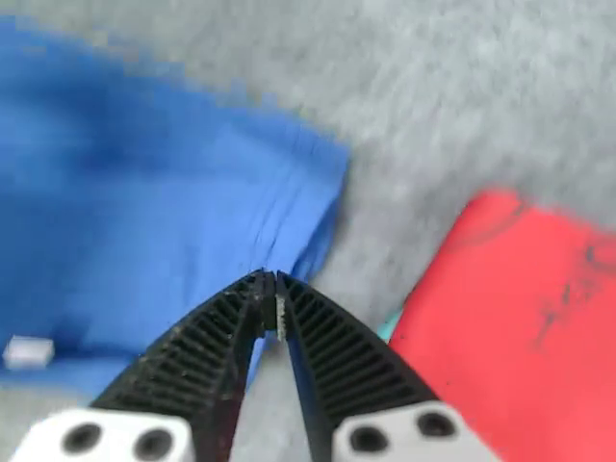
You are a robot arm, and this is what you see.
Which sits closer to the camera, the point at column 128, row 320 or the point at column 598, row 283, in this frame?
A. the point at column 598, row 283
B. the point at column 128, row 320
A. the point at column 598, row 283

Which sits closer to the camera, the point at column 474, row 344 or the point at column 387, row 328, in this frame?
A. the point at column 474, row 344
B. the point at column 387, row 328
A. the point at column 474, row 344

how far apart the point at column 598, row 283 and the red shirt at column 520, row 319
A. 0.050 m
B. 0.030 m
B. 0.030 m

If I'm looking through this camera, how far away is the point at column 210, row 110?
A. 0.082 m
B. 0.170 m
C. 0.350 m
B. 0.170 m

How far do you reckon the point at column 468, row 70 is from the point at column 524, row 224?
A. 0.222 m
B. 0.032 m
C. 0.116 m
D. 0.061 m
D. 0.061 m

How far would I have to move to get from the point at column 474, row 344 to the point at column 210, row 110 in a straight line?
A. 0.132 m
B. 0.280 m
A. 0.132 m

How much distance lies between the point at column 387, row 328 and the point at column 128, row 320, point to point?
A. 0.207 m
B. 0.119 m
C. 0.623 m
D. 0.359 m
B. 0.119 m

